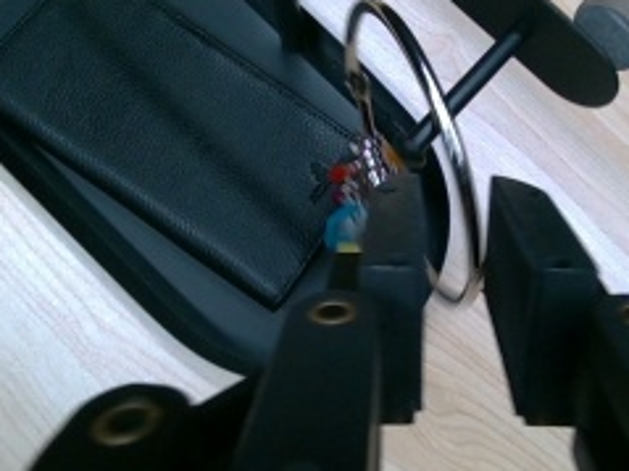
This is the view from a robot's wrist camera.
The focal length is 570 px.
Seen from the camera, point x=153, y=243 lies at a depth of thirty-one centimetres.
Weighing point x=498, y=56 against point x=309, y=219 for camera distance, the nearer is point x=498, y=56.
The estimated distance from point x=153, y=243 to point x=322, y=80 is twelve centimetres.
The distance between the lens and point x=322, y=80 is thirty-one centimetres.
